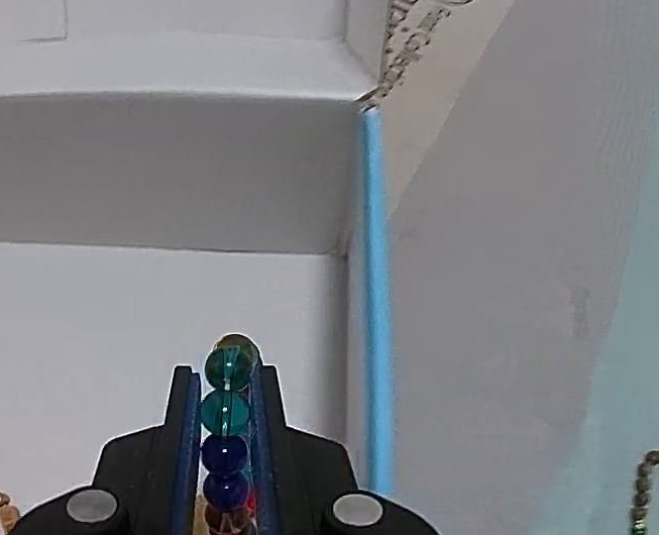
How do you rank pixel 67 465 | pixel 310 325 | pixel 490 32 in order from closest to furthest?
1. pixel 67 465
2. pixel 310 325
3. pixel 490 32

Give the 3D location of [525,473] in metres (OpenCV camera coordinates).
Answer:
(0.102, 0.104, 0.294)

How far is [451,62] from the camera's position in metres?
0.45

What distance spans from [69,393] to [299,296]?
0.14 m

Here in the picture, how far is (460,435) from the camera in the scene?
30.3cm

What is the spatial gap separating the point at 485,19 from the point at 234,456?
18.28 inches

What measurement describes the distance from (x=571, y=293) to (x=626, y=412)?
0.08m

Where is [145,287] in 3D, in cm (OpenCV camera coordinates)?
(-10.2, 1.1, 33.7)

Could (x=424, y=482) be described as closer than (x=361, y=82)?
No

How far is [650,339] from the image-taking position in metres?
0.33

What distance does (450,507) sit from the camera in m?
0.28

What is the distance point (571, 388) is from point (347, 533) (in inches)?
10.82

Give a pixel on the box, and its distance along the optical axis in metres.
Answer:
[64, 174], 0.292 metres

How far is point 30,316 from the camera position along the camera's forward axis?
323 millimetres

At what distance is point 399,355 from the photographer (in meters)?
0.32

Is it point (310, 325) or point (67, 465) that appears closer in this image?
point (67, 465)

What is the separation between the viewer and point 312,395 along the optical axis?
0.31 metres

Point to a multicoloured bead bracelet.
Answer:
[227,416]

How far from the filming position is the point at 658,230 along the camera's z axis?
377mm
